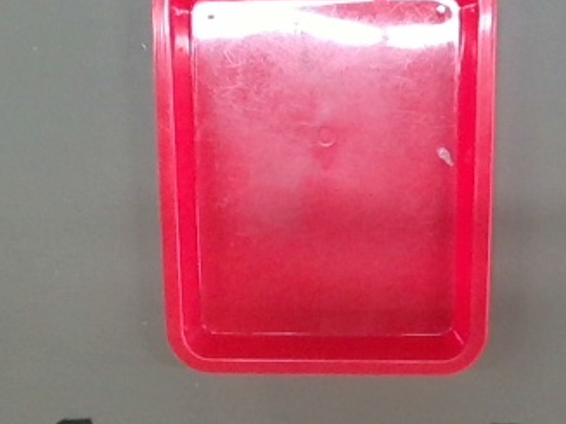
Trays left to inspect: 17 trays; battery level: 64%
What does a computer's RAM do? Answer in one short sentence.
It temporarily stores data that the computer is currently using.
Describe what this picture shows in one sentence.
An empty red plastic tray with rounded corners sits on a plain grey surface.
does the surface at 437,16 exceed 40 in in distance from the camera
No.
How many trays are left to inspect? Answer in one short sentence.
There are 17 trays left to inspect.
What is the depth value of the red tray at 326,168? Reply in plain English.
It's about 21.9 in away.
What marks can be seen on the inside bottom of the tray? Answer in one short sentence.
It has fine, light scratches and scuffs.
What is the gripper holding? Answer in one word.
Nothing
